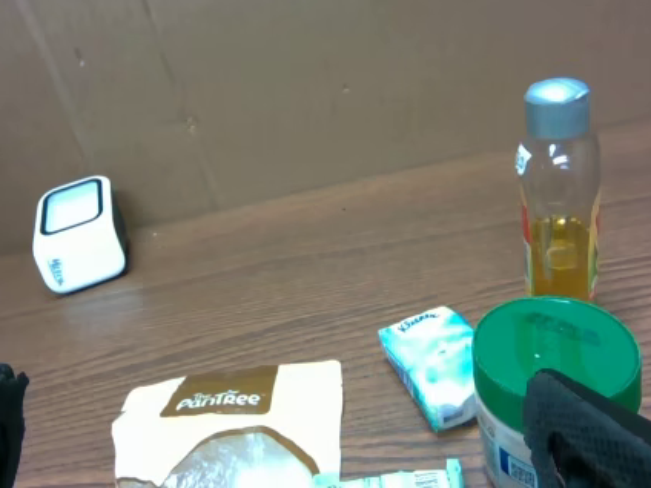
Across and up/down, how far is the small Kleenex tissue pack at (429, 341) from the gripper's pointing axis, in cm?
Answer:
right 8.8; down 13.3
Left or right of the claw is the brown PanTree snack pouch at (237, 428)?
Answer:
left
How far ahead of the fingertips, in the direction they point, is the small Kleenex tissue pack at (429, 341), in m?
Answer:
0.178
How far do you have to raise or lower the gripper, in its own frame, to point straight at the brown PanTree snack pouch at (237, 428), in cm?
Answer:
down 16.3
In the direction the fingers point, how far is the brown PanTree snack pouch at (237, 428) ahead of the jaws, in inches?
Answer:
5.4
